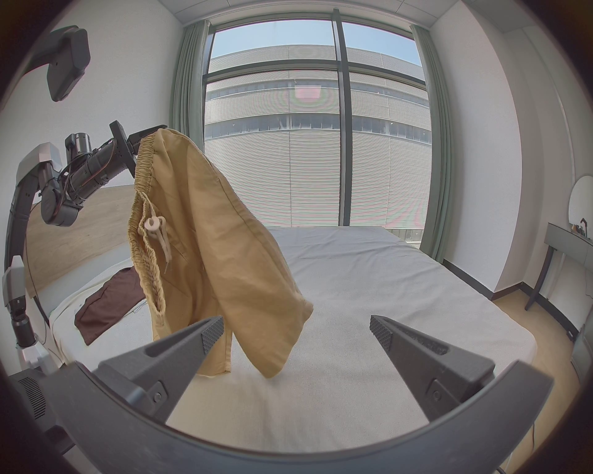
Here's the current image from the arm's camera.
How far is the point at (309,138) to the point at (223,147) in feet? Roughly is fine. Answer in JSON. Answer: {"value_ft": 3}
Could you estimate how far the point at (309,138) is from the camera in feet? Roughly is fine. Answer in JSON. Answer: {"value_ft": 4}
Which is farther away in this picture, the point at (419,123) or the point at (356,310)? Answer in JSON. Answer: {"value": "point at (419,123)"}
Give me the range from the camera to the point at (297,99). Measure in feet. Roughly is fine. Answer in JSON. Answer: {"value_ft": 4}
